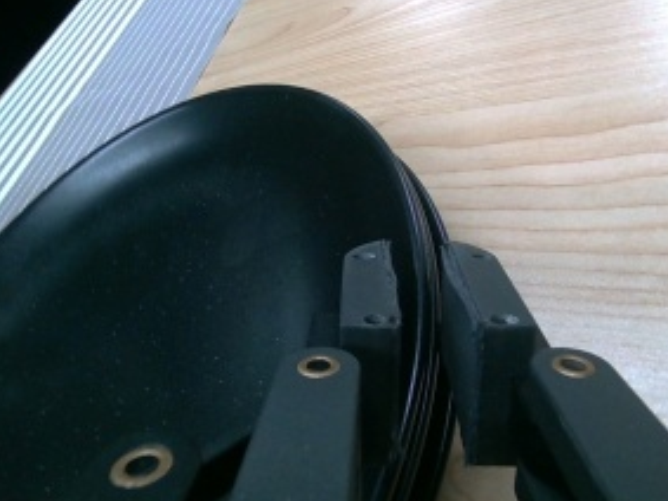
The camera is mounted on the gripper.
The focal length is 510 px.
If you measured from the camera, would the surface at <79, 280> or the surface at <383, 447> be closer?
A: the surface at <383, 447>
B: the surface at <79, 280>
A: the surface at <383, 447>
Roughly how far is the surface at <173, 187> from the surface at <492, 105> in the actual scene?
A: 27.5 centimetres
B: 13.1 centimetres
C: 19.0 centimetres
B: 13.1 centimetres
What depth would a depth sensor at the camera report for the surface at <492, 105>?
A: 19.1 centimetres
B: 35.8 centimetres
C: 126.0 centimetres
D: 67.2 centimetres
A: 19.1 centimetres
